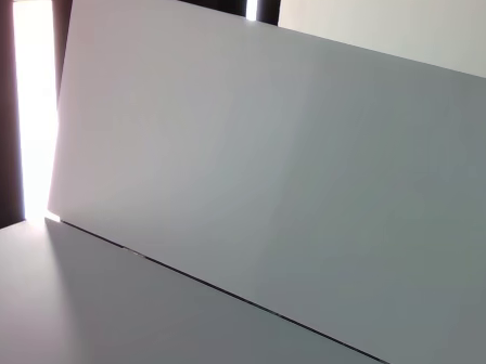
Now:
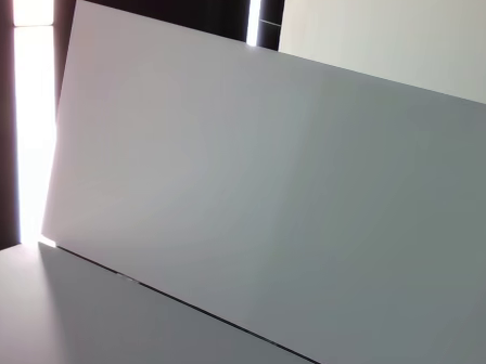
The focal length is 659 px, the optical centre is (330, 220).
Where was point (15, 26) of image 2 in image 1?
[14, 0]
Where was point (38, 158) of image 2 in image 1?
[40, 134]
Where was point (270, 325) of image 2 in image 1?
[274, 297]
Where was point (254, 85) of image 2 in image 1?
[254, 60]
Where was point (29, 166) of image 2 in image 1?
[32, 141]
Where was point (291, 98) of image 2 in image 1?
[291, 72]
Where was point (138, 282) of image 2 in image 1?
[144, 256]
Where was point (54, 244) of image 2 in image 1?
[59, 219]
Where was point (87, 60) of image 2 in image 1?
[87, 36]
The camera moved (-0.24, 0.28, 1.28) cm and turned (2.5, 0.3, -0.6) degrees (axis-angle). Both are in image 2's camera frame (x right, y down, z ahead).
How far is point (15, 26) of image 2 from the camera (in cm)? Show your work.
In image 1: (14, 0)
Lens distortion: small
Without the rotation = (14, 0) rotated by (-2.5, -0.3, 0.6) degrees = (16, 28)
Disparity in y = 28 - 26 = 2 px, too small to triangulate
Depth by eye ~ 219.5 cm
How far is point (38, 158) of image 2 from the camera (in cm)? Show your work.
In image 1: (40, 134)
Lens distortion: small
Without the rotation = (40, 134) rotated by (-2.5, -0.3, 0.6) degrees = (38, 160)
Disparity in y = 160 - 158 = 2 px, too small to triangulate
Depth by eye ~ 242.1 cm
